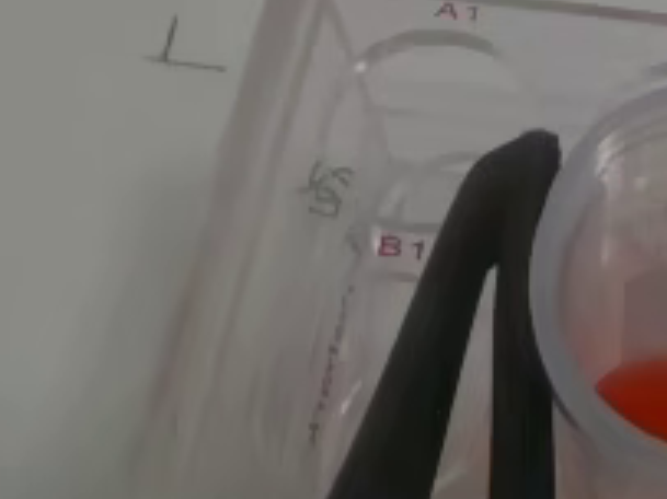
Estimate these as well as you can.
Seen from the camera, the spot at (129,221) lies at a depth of 0.23 m.
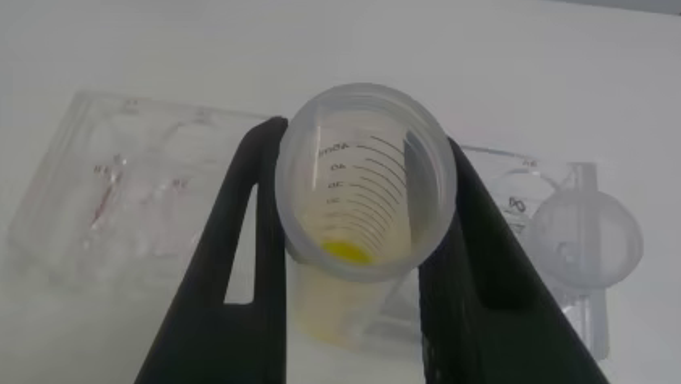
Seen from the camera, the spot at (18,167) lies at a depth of 0.31 m.
